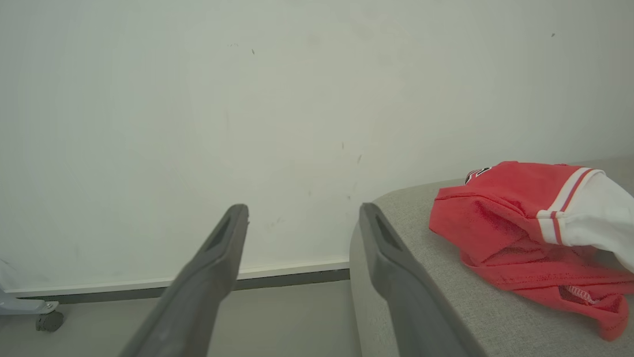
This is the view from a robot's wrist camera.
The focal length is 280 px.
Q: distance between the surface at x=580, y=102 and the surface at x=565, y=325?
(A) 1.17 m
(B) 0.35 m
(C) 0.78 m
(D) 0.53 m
(D)
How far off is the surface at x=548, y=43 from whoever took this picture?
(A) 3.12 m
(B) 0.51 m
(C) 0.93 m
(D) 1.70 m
(B)
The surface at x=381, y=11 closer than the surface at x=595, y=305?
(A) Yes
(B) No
(B)
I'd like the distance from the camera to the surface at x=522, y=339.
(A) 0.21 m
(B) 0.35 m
(A)
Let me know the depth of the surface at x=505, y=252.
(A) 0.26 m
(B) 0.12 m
(A)
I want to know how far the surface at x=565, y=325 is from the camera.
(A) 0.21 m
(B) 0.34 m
(A)
